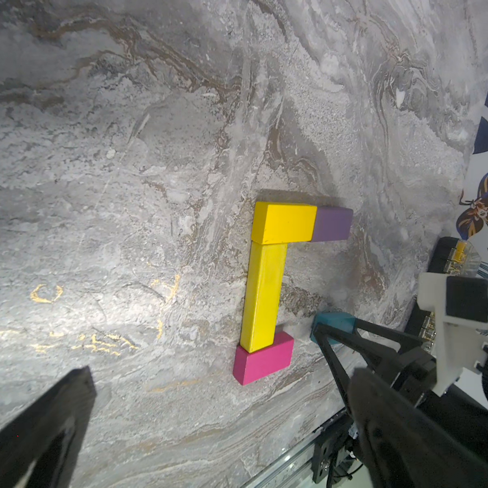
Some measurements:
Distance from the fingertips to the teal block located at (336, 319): 0.245 m.
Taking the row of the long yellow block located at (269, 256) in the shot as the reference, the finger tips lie below it.
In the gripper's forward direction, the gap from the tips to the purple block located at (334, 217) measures 0.171 m.
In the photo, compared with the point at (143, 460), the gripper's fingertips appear higher.
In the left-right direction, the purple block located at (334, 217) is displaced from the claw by 0.106 m right.
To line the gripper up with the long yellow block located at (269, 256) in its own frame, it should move 0.038 m right and 0.027 m down.
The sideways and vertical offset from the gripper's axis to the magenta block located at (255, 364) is 0.030 m right and 0.116 m down.
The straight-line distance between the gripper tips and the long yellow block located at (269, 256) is 0.132 m.
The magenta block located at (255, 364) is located 0.156 m from the end effector's fingertips.
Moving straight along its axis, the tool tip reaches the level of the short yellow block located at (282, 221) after 0.135 m.
